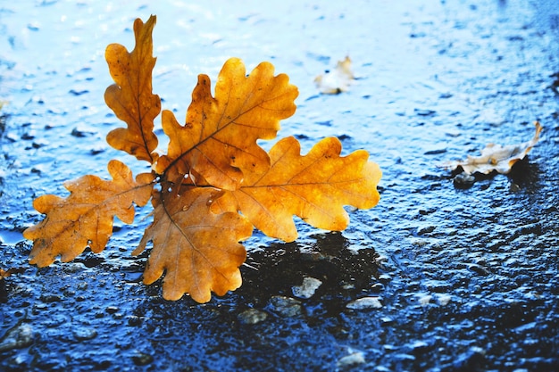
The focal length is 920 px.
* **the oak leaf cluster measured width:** 16.2 centimeters
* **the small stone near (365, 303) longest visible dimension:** 1.6 centimeters
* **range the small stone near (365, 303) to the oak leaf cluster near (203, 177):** 10.0 centimeters
